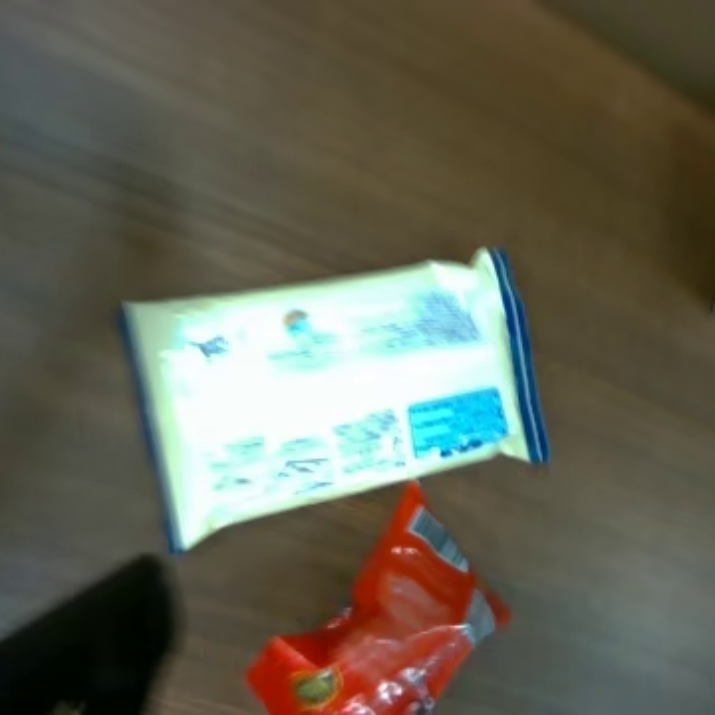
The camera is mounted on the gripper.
Q: Which direction, right or left, do you sweep the red pack to get it farther from the gripper, as the camera sees it?
A: left
Q: In standard image coordinates, where y grows downward, which of the packet at (338,386) or the red pack has the larger y value?
A: the red pack
Q: If you pan a magnifier upward starting at the photo's bottom edge, which of the red pack or the packet at (338,386) does it pass over first?
A: the red pack
